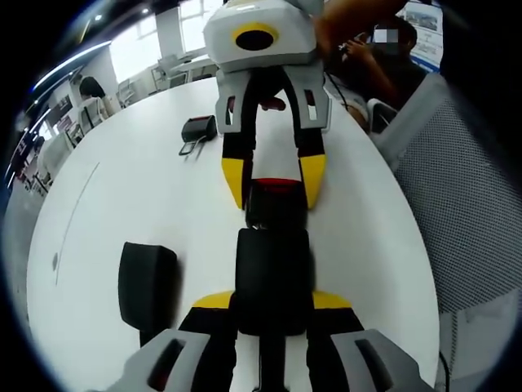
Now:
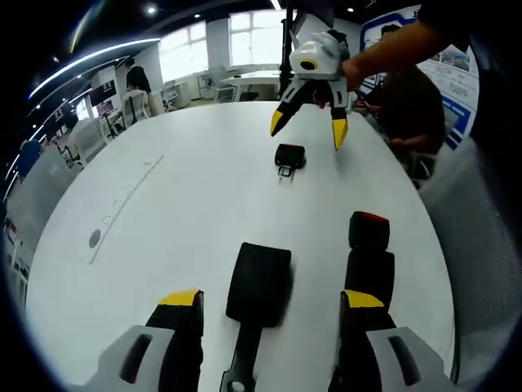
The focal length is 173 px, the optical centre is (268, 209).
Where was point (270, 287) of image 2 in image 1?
[145, 287]
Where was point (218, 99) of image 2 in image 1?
[171, 88]
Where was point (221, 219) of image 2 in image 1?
[128, 215]
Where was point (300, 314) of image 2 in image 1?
hidden
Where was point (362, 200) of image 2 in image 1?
[285, 161]
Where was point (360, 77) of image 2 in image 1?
moved
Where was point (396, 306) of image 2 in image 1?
hidden
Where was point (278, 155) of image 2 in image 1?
[185, 132]
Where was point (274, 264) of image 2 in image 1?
[147, 260]
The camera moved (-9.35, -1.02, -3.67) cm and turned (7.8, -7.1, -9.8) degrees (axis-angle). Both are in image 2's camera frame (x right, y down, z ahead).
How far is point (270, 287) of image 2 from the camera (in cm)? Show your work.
In image 1: (145, 287)
Lens distortion: too large to triangulate
Depth by eye: about 13.7 cm
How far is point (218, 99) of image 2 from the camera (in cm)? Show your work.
In image 1: (171, 88)
Lens distortion: too large to triangulate
Depth by eye: about 191.4 cm
